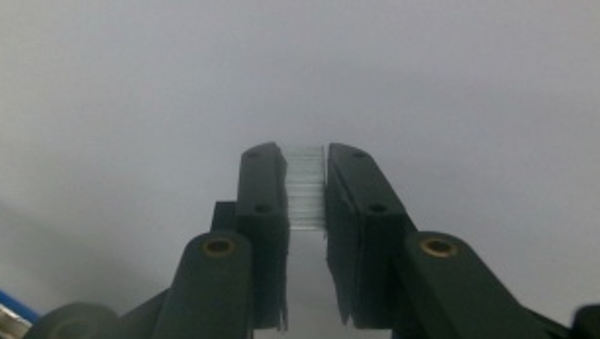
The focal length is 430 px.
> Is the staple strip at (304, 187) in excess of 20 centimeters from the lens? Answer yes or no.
No
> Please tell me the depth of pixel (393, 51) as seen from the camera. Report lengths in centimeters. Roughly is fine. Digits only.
19
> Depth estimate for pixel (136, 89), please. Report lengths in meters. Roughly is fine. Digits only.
0.18
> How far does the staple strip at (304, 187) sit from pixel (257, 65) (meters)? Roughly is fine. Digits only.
0.10
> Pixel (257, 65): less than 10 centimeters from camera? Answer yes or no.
No
